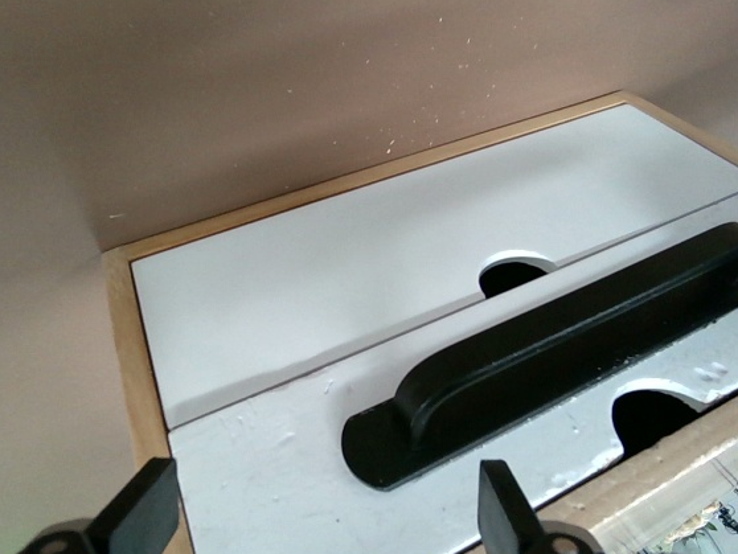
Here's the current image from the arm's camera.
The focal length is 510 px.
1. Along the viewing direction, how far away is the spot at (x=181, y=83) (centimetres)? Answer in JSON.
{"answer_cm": 22.1}
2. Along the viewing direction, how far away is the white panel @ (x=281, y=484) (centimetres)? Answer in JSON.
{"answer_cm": 17.6}
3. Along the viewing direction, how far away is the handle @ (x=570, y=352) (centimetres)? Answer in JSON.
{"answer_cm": 20.0}
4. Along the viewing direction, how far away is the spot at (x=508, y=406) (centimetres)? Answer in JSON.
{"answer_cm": 19.7}
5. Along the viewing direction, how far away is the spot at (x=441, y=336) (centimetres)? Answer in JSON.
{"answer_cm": 22.0}
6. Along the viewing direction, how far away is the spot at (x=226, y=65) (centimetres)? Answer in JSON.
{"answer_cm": 22.5}
